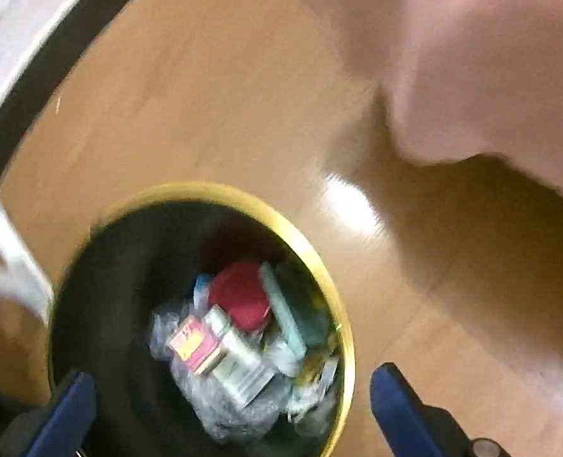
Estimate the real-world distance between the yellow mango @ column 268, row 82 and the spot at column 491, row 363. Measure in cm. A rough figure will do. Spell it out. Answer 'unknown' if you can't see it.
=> unknown
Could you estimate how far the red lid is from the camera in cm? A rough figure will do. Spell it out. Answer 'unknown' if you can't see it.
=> forty centimetres
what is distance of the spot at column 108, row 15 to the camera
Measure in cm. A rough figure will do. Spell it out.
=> sixty-nine centimetres
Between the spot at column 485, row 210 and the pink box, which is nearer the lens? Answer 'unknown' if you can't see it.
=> the pink box
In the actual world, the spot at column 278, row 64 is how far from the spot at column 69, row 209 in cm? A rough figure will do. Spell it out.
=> forty-three centimetres
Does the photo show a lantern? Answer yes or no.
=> no
